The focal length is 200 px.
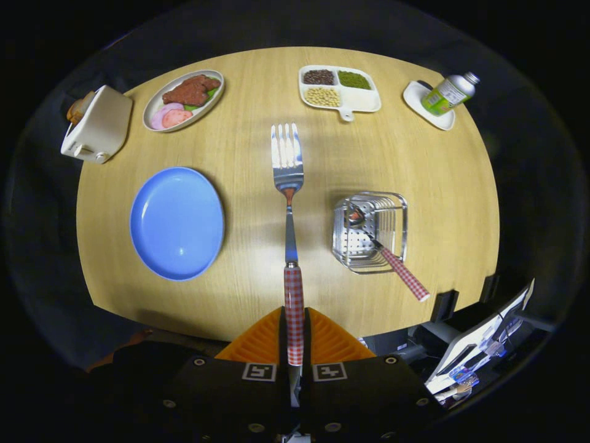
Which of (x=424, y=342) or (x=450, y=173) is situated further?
(x=424, y=342)

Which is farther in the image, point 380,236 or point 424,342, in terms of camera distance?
point 424,342

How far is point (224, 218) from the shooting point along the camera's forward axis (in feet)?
1.033

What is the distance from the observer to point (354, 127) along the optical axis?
31.1cm

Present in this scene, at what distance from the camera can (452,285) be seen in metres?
0.298

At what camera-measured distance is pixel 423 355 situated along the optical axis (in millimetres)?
554

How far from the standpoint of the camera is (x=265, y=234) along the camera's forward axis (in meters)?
0.313

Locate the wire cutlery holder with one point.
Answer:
[370, 231]

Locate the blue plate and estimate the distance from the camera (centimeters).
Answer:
[177, 223], 30.9 centimeters

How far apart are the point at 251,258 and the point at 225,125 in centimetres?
27.7

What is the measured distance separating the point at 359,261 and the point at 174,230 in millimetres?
315

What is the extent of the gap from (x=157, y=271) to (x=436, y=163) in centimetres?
57.7

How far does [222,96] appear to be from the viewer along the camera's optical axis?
0.322 meters

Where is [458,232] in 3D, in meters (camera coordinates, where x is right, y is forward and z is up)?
(0.324, 0.302, -0.020)

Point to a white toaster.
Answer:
(98, 124)

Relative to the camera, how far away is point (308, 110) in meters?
0.314

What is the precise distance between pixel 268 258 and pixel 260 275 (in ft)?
0.116

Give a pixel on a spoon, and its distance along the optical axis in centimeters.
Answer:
(389,255), 22.4 centimeters

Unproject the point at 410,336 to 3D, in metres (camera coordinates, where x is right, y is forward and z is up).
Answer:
(0.590, 0.734, -0.659)

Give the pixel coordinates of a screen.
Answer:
[478,338]

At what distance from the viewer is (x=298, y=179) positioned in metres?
0.143

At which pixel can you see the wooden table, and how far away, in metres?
(439, 184), 0.306 metres
